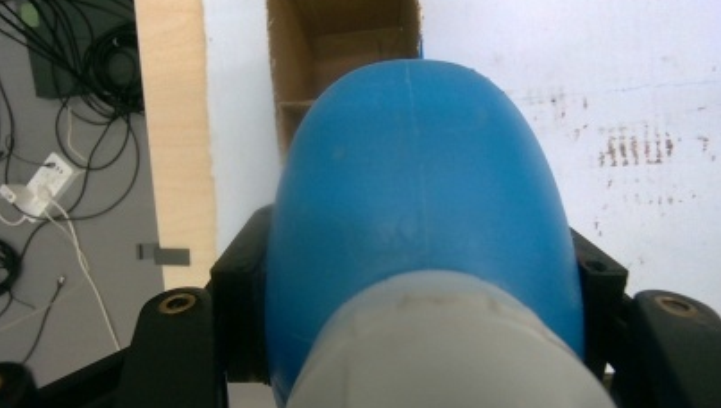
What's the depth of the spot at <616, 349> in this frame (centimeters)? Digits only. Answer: 7.3
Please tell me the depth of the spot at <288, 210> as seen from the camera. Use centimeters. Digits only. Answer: 7.9
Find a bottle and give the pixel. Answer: <421, 203>
